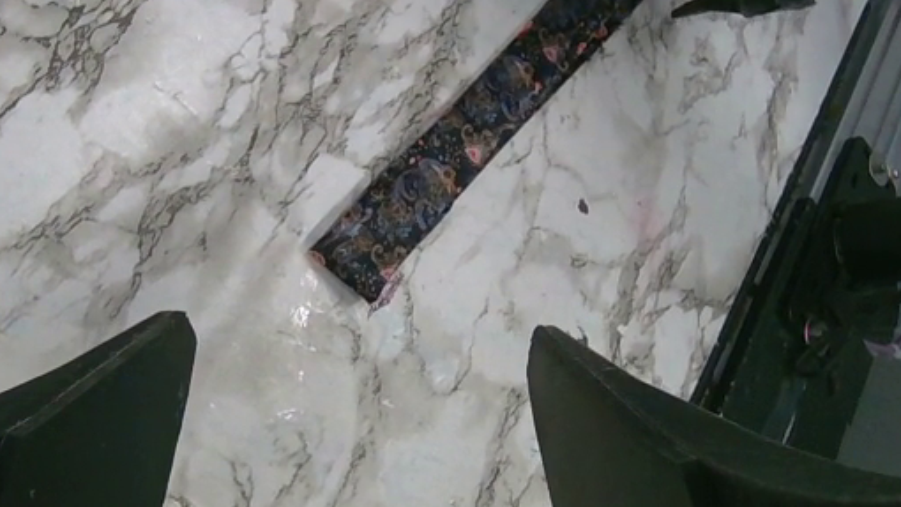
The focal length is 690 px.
Operator: Could you work out how far sideways the hand has to go to line up with the strip at x=414, y=195?
Robot: 0.9 in right.
Operator: Measured only along the gripper's pointing direction, how far away from the fingertips is the strip at x=414, y=195?
Robot: 6.0 in.
